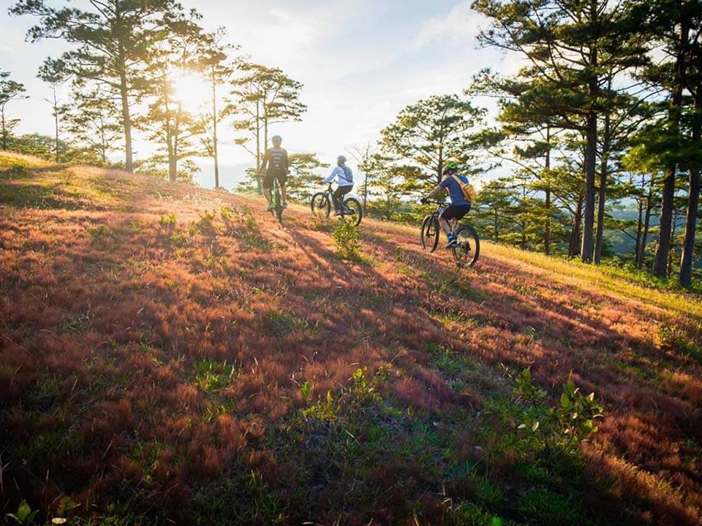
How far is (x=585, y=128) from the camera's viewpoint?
66.4 feet

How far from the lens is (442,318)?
23.2ft

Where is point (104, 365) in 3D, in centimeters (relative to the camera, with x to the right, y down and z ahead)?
(-272, 113, 397)

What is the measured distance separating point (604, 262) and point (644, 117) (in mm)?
24098

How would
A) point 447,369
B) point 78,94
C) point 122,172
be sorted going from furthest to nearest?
1. point 78,94
2. point 122,172
3. point 447,369

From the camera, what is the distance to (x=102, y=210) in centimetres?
1216

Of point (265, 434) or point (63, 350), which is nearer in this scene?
point (265, 434)

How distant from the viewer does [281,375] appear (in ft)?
14.2

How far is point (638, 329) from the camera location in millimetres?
8290

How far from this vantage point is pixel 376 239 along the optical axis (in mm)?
14820

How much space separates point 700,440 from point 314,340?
5202 millimetres

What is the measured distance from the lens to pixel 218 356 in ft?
15.2

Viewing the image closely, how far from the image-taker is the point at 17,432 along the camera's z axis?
2.92m

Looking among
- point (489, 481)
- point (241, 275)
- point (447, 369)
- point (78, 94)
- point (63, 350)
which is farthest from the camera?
point (78, 94)

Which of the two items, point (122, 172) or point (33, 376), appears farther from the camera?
point (122, 172)

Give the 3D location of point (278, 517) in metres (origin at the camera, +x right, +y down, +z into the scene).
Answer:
(-0.52, 1.85, 2.60)

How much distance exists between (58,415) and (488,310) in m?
7.28

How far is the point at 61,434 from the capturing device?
9.90ft

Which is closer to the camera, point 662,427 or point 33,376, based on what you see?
point 33,376

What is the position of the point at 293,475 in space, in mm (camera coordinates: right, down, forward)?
(-480, 1793, 3004)

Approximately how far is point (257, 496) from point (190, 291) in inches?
166

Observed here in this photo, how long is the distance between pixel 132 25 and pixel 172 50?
478cm

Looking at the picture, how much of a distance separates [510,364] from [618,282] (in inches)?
495
